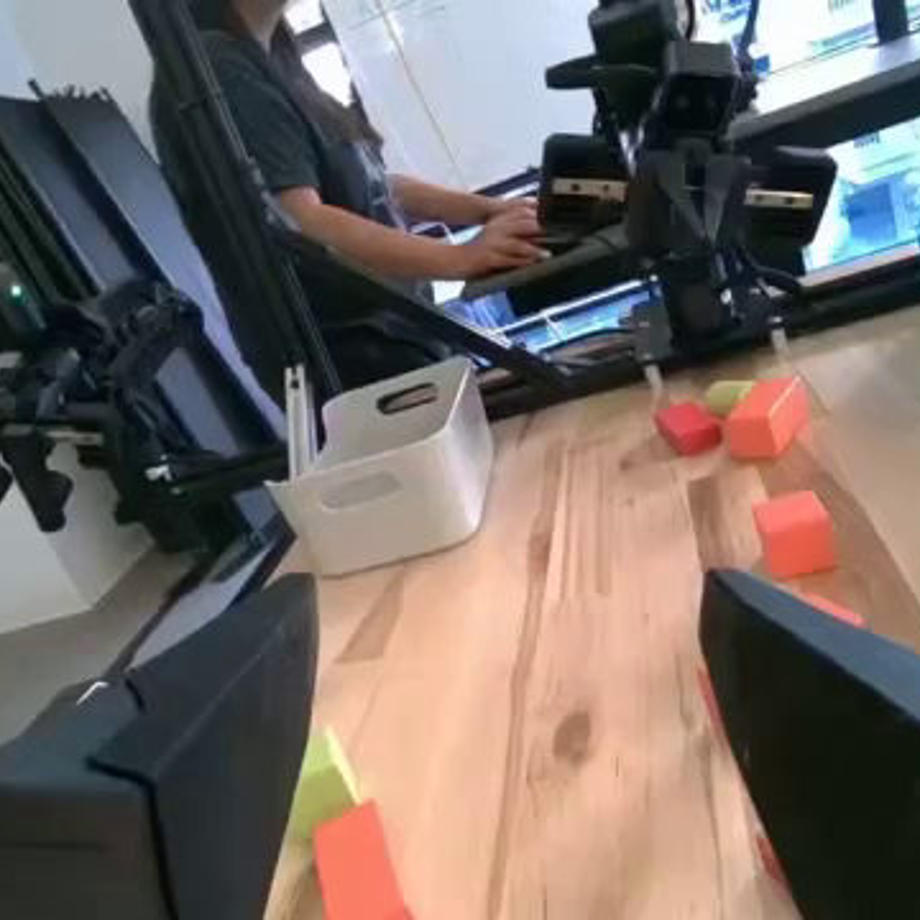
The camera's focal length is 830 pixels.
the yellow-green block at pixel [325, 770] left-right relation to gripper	left
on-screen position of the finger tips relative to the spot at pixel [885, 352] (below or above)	below
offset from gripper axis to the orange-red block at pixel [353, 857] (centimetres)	left by 4 / down by 20
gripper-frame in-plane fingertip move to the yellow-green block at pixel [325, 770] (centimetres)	left by 6 / down by 19
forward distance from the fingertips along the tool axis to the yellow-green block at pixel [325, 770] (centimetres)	19
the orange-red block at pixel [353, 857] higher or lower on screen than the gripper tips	lower
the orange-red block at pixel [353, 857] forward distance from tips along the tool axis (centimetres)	15
